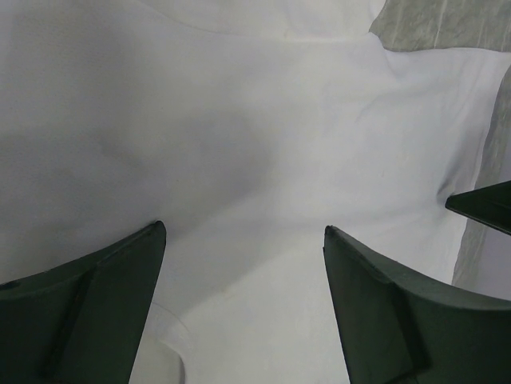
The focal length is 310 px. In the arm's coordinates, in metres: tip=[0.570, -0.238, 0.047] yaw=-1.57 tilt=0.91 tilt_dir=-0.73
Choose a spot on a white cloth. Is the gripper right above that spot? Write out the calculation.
White cloth: pixel (140, 118)
Going straight down, the gripper lands at: (210, 216)
Gap right in the picture ≈ -0.035 m
Gap up in the picture ≈ 0.052 m
Picture right, in the arm's axes = (cos(yaw), sin(yaw)) = (cos(-1.57), sin(-1.57)) = (0.001, -1.000)
Picture up, in the arm's axes = (-sin(yaw), cos(yaw)) = (1.000, 0.001)
Move = gap right * picture right + gap up * picture up = -0.035 * (0.001, -1.000) + 0.052 * (1.000, 0.001) = (0.052, 0.035) m
Target = tip + move = (0.570, -0.238) + (0.052, 0.035) = (0.622, -0.203) m
Length of the move = sqrt(0.052^2 + 0.035^2) = 0.063 m
Lined up (within 0.02 m)? 0.063 >= 0.02, so no
